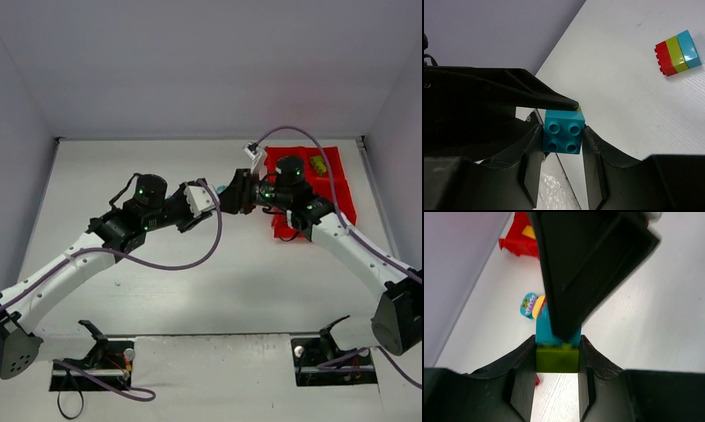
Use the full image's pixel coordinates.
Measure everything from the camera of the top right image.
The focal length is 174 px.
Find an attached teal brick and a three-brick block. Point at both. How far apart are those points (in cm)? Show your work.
Attached teal brick: pixel (563, 131), depth ~ 13.4 cm
Three-brick block: pixel (677, 52), depth ~ 31.5 cm
Offset across the image ~ 24.1 cm
Depth offset = 31.5 - 13.4 = 18.1 cm
Distance = sqrt(offset across the image**2 + depth offset**2) = sqrt(24.1**2 + 18.1**2) = 30.1 cm
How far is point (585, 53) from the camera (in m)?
0.548
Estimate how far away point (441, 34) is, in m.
0.567
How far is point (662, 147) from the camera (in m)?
0.319
